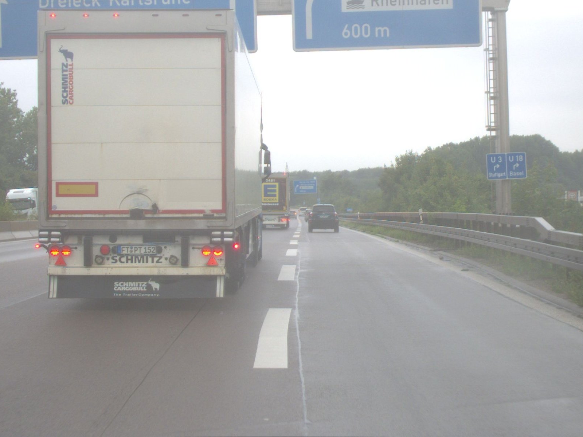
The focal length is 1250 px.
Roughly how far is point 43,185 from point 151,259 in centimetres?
162

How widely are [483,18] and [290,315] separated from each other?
2540 cm

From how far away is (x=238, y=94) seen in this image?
15.3m

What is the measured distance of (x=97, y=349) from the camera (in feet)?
40.9

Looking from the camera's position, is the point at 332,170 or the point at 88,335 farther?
the point at 332,170

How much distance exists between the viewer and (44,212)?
1536 centimetres

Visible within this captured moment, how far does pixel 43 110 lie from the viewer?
15409mm

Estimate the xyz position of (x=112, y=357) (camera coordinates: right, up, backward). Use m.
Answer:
(-1.69, -1.30, -11.78)

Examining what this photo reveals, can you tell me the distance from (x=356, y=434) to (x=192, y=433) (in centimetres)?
106

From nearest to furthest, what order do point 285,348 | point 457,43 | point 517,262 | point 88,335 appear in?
point 285,348 → point 88,335 → point 517,262 → point 457,43

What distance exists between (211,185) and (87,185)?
1.52 m

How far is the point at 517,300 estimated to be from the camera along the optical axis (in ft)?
64.2

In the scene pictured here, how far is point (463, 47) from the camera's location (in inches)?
1638

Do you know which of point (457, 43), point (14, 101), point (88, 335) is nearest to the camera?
point (88, 335)

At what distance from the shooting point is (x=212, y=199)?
15.4m

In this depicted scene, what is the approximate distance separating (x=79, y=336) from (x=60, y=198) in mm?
2488

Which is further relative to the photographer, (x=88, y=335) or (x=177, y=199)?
(x=177, y=199)

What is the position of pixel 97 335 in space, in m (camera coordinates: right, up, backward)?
(-2.10, -1.27, -13.53)

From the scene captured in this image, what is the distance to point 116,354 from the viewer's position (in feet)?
39.8

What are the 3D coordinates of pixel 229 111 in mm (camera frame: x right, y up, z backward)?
(-759, 1307, -15349)

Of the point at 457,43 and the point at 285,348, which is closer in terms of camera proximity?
the point at 285,348

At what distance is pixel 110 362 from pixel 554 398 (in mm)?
4144

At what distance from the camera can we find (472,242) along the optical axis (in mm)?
37172
